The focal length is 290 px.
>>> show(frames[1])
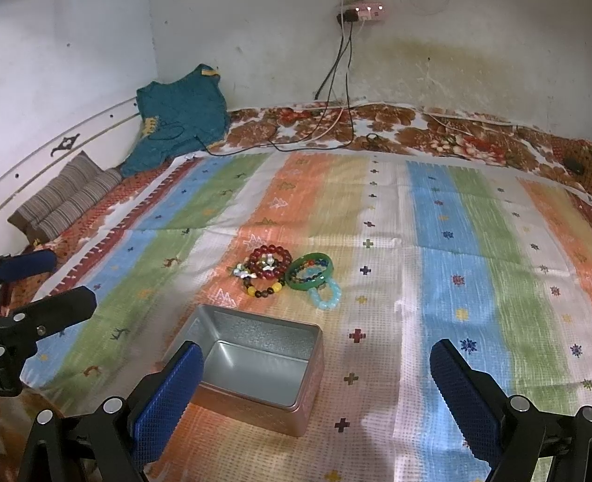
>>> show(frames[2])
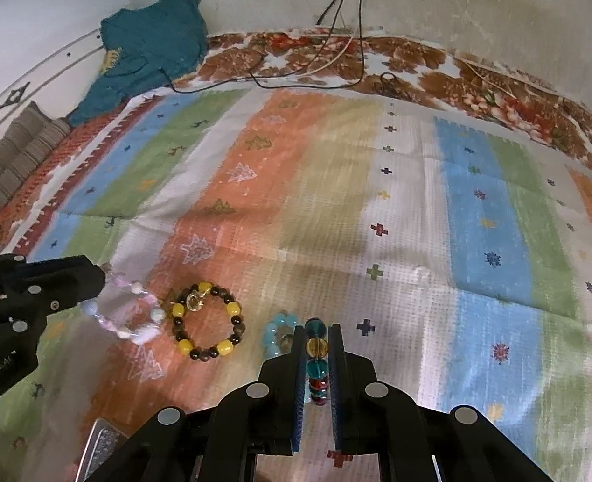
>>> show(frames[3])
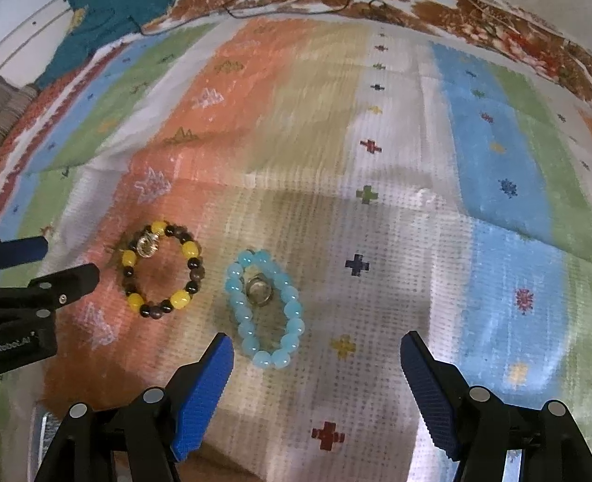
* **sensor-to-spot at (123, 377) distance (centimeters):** 16.3
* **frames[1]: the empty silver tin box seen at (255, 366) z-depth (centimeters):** 29.5
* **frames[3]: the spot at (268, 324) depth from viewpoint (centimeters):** 17.8
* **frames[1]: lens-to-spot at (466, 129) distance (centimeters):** 80.4
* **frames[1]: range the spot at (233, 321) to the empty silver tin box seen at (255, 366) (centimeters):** 5.6
